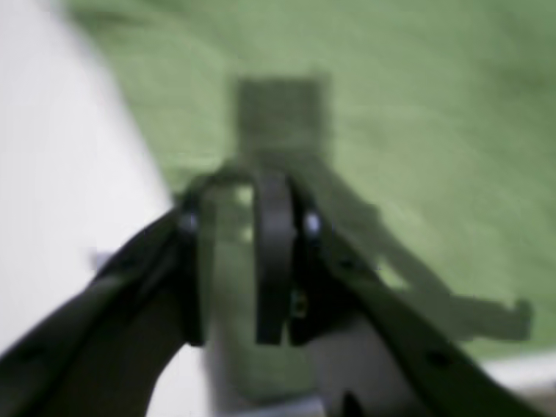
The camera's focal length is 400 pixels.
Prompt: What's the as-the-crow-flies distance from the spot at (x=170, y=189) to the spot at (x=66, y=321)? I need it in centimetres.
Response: ~10.3 cm

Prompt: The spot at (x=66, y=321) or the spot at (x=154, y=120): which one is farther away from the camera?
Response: The spot at (x=154, y=120)

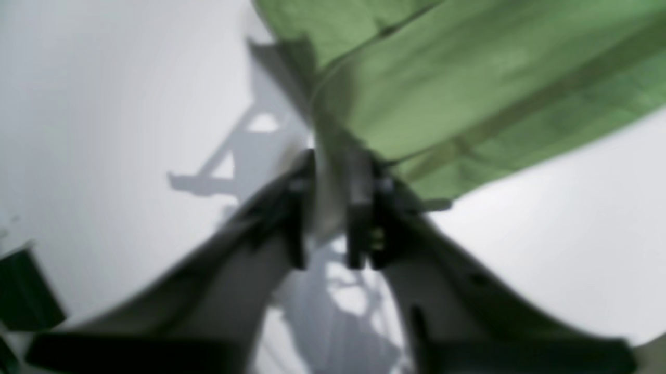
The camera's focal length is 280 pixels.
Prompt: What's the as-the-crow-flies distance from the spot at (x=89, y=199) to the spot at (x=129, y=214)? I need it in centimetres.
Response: ~3.8 cm

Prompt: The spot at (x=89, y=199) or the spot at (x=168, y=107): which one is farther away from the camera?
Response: The spot at (x=89, y=199)

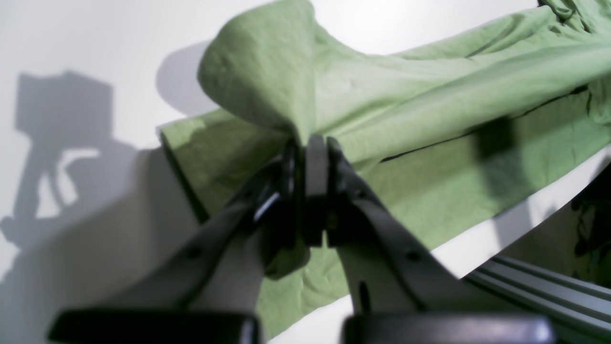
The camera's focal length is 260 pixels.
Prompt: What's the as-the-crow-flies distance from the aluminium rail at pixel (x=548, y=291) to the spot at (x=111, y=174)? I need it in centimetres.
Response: ~41.9 cm

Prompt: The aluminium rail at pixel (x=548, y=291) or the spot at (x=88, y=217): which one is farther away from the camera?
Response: The aluminium rail at pixel (x=548, y=291)

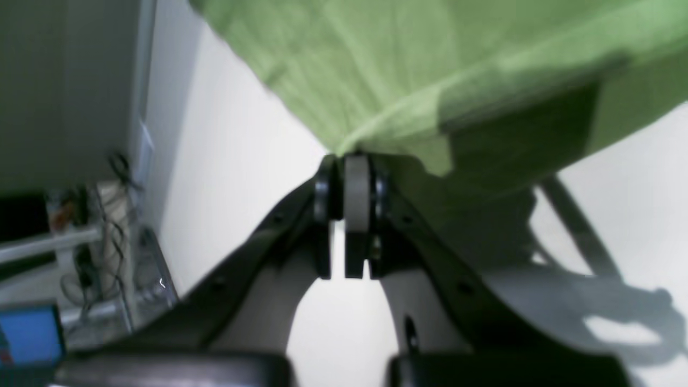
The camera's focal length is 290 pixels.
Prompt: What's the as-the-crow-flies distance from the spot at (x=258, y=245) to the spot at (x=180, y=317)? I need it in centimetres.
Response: ~2.4 cm

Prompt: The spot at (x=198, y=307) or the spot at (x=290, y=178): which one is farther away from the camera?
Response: The spot at (x=290, y=178)

